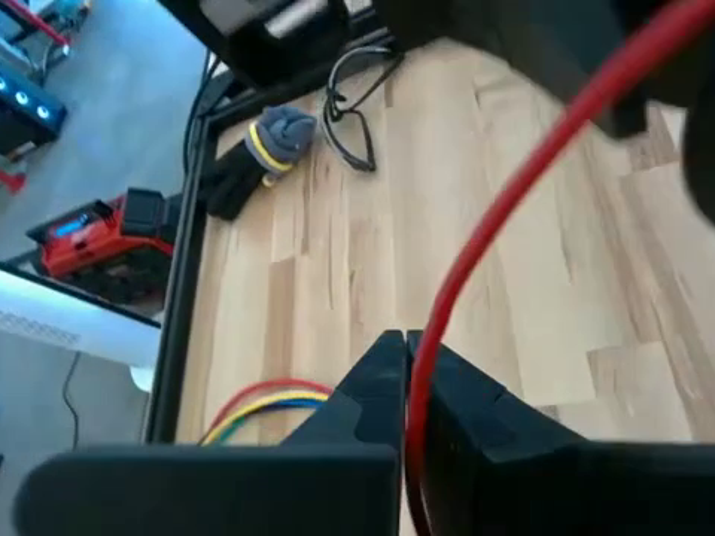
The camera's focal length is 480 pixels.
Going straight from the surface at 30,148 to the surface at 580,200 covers 374.8 cm.
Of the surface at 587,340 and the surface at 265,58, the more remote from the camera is the surface at 587,340.
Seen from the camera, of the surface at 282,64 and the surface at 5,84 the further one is the surface at 5,84.
